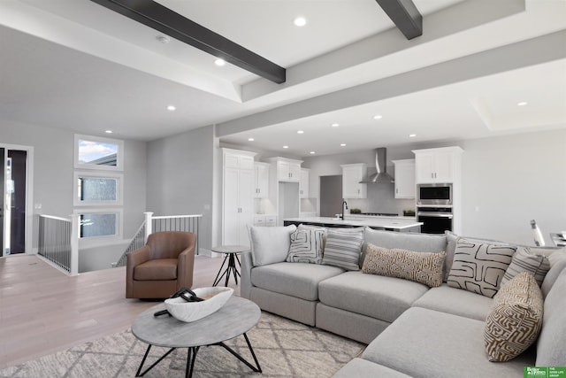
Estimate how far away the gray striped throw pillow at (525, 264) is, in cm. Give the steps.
Opposite edges: (520, 246), (505, 283)
Physical size ≈ 27.2 cm
Size in the image = √((520 − 505)² + (283 − 246)²) = 40 px
Focal length ≈ 300 px
Depth = focal length × physical size / size in the image = 300 × 27.2 / 40 = 204.0 cm
